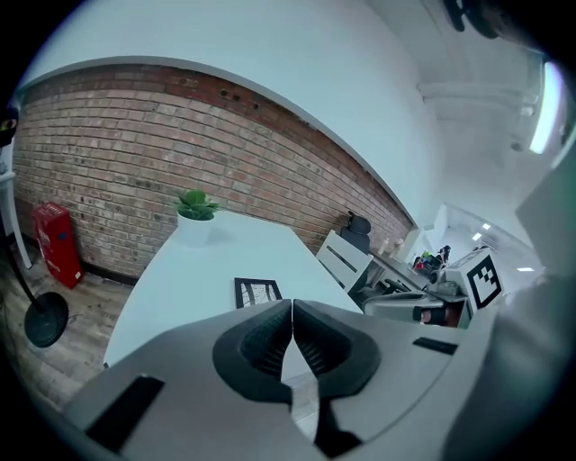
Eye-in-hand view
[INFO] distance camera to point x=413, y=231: 2.067 meters.
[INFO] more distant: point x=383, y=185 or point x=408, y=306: Point x=383, y=185.
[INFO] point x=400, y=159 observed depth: 1.023 meters.
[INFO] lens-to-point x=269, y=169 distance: 0.787 meters.
